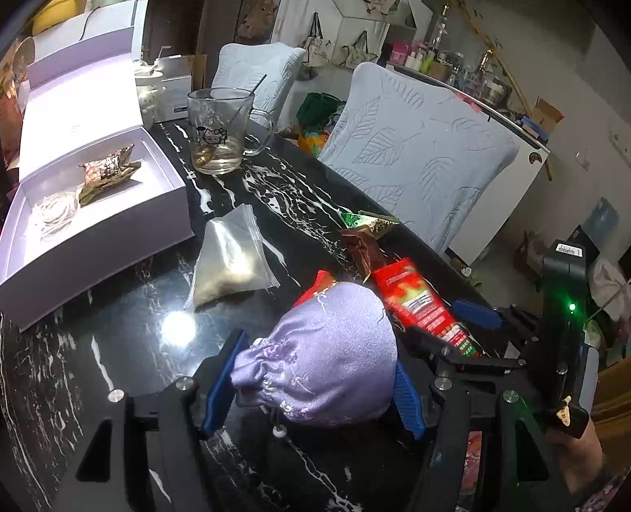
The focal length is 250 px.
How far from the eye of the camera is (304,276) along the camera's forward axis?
0.728ft

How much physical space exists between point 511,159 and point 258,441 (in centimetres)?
59.2

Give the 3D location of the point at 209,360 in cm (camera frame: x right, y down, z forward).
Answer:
(-4.1, 4.0, 8.4)

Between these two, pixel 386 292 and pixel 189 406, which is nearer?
pixel 189 406

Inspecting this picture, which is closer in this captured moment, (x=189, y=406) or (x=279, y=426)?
(x=189, y=406)

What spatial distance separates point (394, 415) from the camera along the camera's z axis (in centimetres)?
14.9

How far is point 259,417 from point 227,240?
0.127 metres

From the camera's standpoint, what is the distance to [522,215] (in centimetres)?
179.4

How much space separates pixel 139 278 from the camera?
0.583ft

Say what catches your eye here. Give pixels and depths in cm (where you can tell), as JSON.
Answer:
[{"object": "clear zip bag", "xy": [227, 258]}, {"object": "red packet", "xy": [418, 302], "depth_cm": 21.5}, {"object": "lilac satin drawstring pouch", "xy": [333, 355], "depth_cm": 8.1}, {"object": "black marble table", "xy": [108, 352], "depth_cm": 12.8}, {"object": "glass mug", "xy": [218, 128]}, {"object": "open lilac box", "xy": [88, 221]}]

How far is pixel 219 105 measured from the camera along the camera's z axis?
231mm

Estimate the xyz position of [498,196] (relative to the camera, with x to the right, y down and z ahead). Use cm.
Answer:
(108.6, -37.2, 116.6)

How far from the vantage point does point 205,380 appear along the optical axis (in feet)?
0.239

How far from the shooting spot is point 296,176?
0.342 meters

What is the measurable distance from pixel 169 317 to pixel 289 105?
225.2 centimetres

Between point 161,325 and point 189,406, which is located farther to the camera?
point 161,325

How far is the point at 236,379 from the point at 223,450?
0.279ft

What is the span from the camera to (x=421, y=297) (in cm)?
22.0
